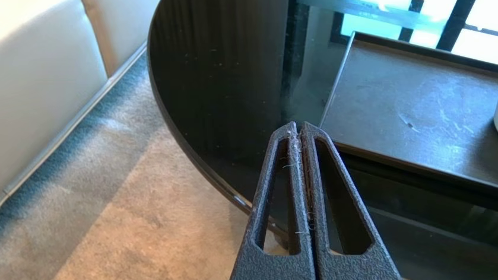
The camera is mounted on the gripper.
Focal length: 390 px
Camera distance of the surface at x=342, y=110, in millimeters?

507 millimeters

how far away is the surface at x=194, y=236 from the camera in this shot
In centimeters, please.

87.5 centimeters

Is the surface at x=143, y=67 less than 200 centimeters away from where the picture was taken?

yes

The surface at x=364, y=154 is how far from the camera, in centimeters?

44.3 centimeters

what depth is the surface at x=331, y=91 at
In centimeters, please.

52.9 centimeters

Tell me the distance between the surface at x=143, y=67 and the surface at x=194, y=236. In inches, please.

25.6 inches

